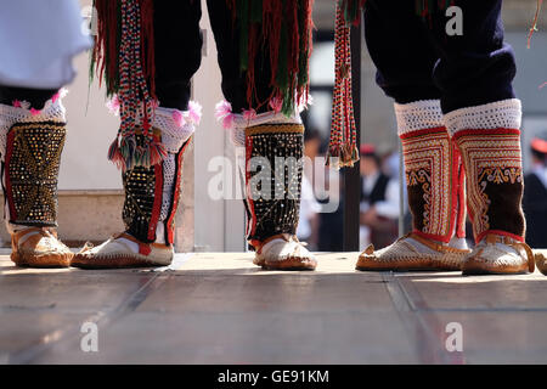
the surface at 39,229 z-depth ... 2.8 m
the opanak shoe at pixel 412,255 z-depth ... 2.7 m
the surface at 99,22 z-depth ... 2.8 m
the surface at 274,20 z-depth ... 2.7 m
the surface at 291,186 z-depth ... 2.8 m
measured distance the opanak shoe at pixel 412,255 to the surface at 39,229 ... 0.9 m
